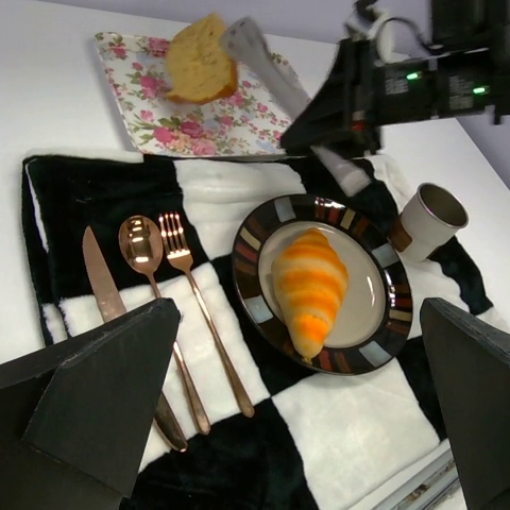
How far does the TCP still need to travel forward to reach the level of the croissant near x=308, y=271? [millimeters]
about 168 mm
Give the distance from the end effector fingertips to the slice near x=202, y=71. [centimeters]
about 42.9 cm
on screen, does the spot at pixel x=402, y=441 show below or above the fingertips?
below
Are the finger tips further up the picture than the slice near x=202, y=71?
no
